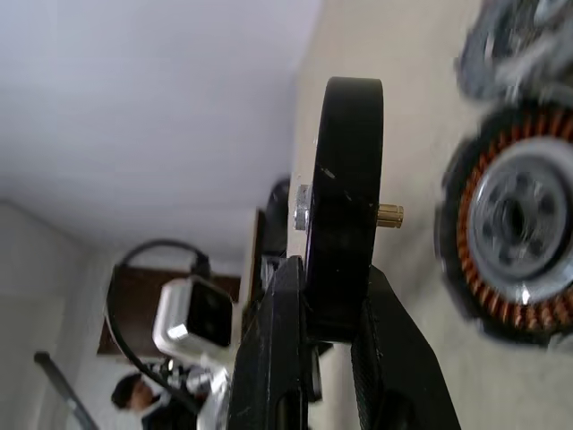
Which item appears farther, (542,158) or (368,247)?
(542,158)

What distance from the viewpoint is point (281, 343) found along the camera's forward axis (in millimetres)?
65

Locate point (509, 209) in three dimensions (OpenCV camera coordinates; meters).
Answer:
(0.088, -0.003, 0.134)

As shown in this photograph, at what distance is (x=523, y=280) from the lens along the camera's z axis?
124mm

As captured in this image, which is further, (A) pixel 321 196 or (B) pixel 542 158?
(B) pixel 542 158

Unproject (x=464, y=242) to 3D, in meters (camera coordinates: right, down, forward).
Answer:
(0.082, 0.012, 0.157)

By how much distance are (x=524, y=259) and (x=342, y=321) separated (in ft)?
0.294

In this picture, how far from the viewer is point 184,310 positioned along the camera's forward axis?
21.4 cm

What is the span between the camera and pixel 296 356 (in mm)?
63

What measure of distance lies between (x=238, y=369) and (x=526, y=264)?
11.1cm

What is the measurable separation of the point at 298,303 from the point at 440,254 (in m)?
0.126

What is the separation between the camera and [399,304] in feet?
0.250

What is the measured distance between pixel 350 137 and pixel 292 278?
0.034m

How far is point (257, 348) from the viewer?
67 mm

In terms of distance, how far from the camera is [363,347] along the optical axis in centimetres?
7.0

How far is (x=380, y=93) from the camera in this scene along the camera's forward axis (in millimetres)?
82

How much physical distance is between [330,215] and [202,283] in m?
0.179

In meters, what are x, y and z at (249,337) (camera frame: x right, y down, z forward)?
(-0.007, 0.025, 0.073)

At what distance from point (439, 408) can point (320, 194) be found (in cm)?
4.3

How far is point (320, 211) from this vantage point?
0.239 feet
